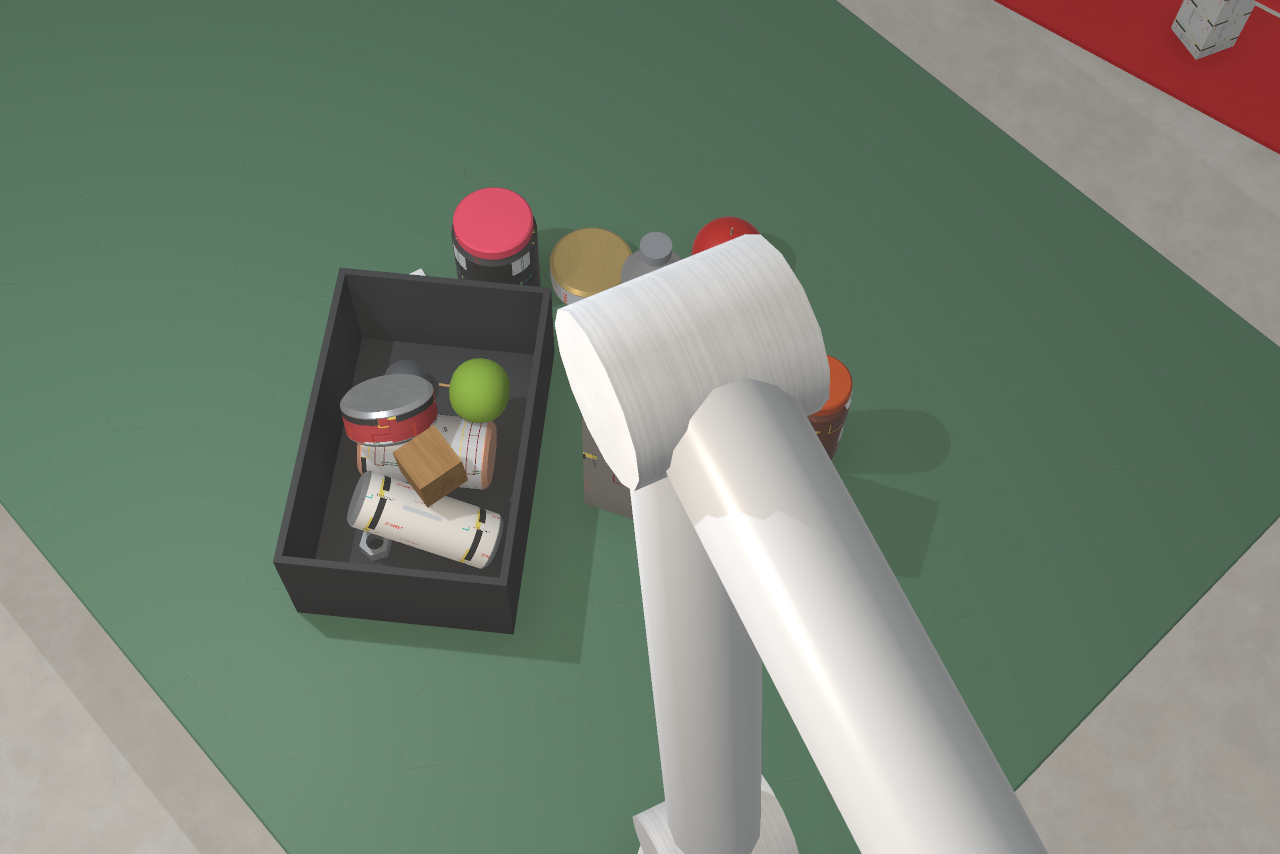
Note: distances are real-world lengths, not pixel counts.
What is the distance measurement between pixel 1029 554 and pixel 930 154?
0.471m

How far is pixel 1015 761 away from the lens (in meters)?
1.372

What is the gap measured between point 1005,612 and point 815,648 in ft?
2.722

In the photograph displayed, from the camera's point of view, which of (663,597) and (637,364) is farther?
(663,597)

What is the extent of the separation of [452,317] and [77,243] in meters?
0.421

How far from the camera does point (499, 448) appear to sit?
1.501m

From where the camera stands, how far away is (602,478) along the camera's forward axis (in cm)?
141.5

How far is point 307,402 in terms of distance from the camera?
1.523 meters

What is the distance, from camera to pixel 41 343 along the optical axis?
60.91 inches

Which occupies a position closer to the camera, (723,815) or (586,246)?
(723,815)

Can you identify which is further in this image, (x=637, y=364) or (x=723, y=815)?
(x=723, y=815)

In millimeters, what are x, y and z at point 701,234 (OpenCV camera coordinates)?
(62, -193, 1556)

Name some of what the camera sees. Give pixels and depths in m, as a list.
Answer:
- can [423,524]: 1.384 m
- block [430,466]: 1.356 m

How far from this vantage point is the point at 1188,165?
8.196 feet

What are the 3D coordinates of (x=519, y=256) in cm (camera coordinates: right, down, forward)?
(-11.5, -16.3, 148.1)

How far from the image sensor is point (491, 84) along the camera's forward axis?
1711 millimetres

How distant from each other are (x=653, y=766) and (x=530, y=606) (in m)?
0.187

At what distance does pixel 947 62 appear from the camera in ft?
8.485
